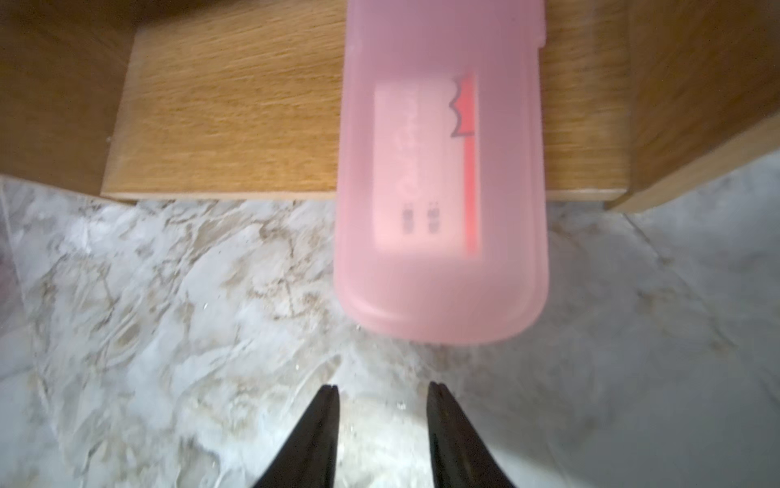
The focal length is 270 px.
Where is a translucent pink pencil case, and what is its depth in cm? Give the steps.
Location: (440, 271)
Endpoints: (338, 172), (543, 172)
Size in the image = 543 - 338 = 205 px
Physical size ≈ 7.4 cm
Depth = focal length * physical size / size in the image = 270 * 7.4 / 205 = 9.7 cm
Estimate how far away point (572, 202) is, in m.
0.117
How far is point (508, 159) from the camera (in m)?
0.091
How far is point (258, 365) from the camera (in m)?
0.155
